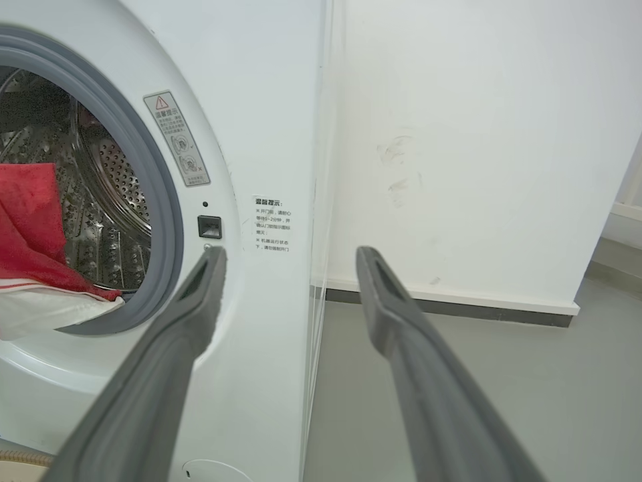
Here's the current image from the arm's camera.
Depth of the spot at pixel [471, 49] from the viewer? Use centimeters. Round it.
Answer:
The camera is 72 centimeters from the spot at pixel [471, 49].
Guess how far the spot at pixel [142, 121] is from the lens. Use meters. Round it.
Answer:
0.27 meters, roughly.
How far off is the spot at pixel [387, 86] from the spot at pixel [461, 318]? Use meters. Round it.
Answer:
They're about 0.66 meters apart.
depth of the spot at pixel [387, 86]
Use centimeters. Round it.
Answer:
The camera is 77 centimeters from the spot at pixel [387, 86].
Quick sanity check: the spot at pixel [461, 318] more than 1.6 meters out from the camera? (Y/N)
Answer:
N
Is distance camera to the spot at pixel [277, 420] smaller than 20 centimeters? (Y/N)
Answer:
N
